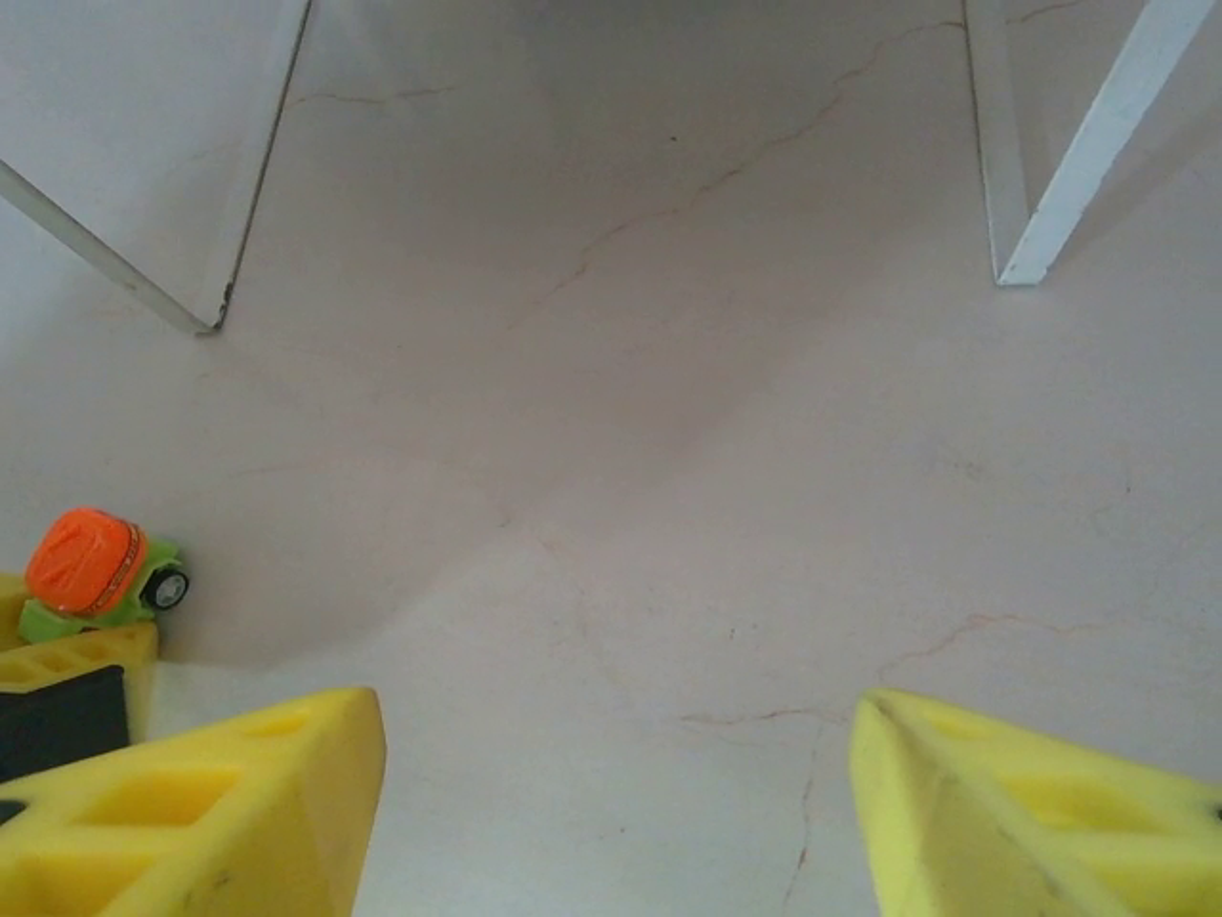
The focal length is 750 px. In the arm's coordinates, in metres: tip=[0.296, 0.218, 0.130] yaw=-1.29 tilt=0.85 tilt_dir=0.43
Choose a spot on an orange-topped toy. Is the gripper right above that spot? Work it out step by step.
Orange-topped toy: pixel (100, 566)
Where the gripper would land: (691, 739)
Error right in the image ≈ -0.166 m
Error up in the image ≈ 0.046 m
Image right, in the arm's axes = (cos(yaw), sin(yaw)) = (cos(-1.29), sin(-1.29)) = (0.277, -0.961)
Image up, in the arm's axes = (-sin(yaw), cos(yaw)) = (0.961, 0.277)
Move = error right × image right + error up × image up = -0.166 × (0.277, -0.961) + 0.046 × (0.961, 0.277) = (-0.002, 0.172) m
Goal = tip + move = (0.296, 0.218) + (-0.002, 0.172) = (0.294, 0.390) m
Length of the move = √((-0.002)² + 0.172²) = 0.172 m
Lined up (within 0.02 m)? 0.172 ≥ 0.02, so no
